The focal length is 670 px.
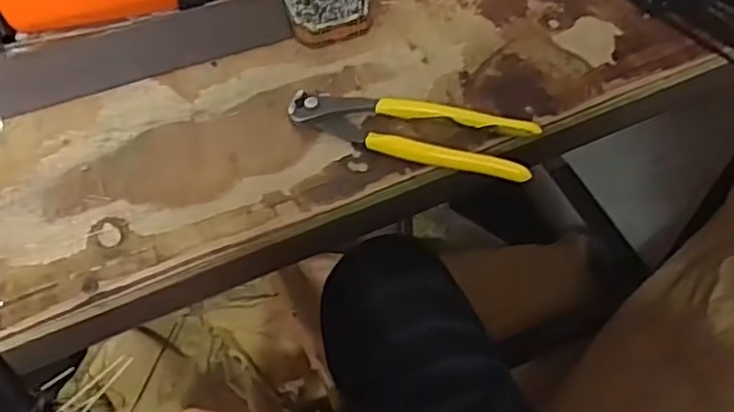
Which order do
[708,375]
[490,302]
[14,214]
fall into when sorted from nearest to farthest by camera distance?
[14,214], [708,375], [490,302]

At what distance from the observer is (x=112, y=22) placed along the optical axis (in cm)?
52.3

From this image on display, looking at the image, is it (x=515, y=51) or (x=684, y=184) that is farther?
(x=684, y=184)

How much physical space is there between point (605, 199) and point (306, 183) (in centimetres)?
65.5

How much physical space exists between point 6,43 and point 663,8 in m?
0.493

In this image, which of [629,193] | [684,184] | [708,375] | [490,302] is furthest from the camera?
[490,302]

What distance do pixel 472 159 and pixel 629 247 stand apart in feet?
1.978

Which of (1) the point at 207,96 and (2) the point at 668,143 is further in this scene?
(2) the point at 668,143

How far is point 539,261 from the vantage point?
1.102 metres

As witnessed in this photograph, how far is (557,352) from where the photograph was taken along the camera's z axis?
1.094 meters

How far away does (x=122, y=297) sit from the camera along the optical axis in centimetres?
41.3

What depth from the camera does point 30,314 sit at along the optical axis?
0.398 meters

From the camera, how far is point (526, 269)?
1.122 metres

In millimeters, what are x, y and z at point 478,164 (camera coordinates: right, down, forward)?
(71, -26, 427)

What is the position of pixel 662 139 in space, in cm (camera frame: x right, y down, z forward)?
(36.9, -8.3, 83.9)

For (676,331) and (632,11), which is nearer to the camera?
(632,11)

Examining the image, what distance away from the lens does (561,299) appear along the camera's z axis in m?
1.078

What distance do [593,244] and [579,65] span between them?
1.913ft

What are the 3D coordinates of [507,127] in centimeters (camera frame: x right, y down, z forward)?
(9.2, -5.1, 43.8)

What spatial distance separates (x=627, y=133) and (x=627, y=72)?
1.498 feet

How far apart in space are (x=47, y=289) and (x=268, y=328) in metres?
0.652

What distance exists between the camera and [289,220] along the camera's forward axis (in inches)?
16.76

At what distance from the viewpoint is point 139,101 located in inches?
19.07
